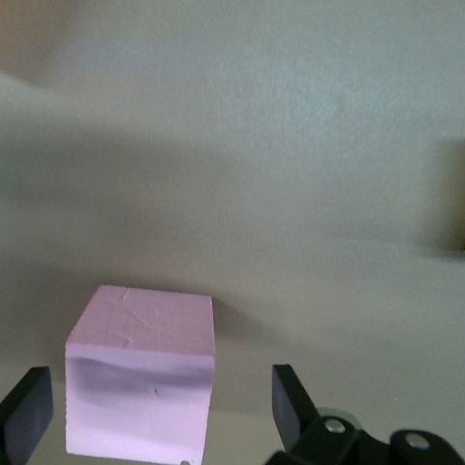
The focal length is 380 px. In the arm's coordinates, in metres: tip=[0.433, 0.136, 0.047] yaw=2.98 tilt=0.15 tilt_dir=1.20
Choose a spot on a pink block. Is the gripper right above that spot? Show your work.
Pink block: pixel (140, 346)
Spot straight below the gripper: (162, 370)
Offset right in the image ≈ -0.008 m
Offset up in the image ≈ 0.017 m
Image right, in the arm's axes = (cos(yaw), sin(yaw)) = (cos(2.98), sin(2.98)) = (-0.987, 0.161)
Image up, in the arm's axes = (-sin(yaw), cos(yaw)) = (-0.161, -0.987)
Move = offset right × image right + offset up × image up = -0.008 × (-0.987, 0.161) + 0.017 × (-0.161, -0.987) = (0.005, -0.018) m
Target = tip + move = (0.433, 0.136) + (0.005, -0.018) = (0.438, 0.118) m
Distance to move = √(0.005² + (-0.018)²) = 0.019 m
Lined up (within 0.02 m)? 0.019 < 0.02, so yes
